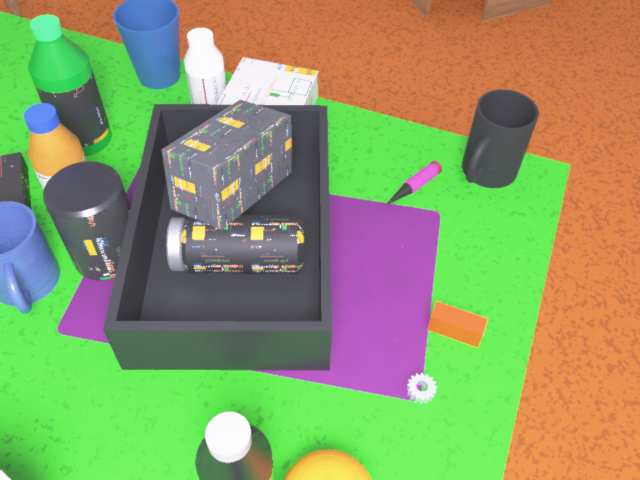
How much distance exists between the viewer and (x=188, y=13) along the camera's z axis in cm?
223.3

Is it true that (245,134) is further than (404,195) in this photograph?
No

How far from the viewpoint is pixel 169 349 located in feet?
1.98

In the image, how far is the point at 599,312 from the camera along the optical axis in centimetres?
152.2

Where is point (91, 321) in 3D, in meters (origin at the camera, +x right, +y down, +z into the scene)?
(-0.231, 0.082, 0.667)

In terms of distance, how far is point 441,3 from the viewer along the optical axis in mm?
2297

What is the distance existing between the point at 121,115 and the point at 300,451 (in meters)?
0.50

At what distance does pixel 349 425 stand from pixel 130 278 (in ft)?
0.81

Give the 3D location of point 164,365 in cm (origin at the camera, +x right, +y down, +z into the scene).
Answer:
(-14.8, 11.9, 62.7)

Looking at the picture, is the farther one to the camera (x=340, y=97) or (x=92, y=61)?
(x=340, y=97)

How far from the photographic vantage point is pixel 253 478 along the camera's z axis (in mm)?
460

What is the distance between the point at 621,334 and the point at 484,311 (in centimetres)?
96.2

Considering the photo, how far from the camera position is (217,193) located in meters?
0.63

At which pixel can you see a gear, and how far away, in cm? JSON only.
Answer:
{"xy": [426, 384], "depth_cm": 62.3}

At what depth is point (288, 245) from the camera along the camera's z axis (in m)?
0.66

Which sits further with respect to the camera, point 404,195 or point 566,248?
point 566,248

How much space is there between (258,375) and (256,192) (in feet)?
0.62

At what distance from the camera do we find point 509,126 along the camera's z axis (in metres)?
0.79
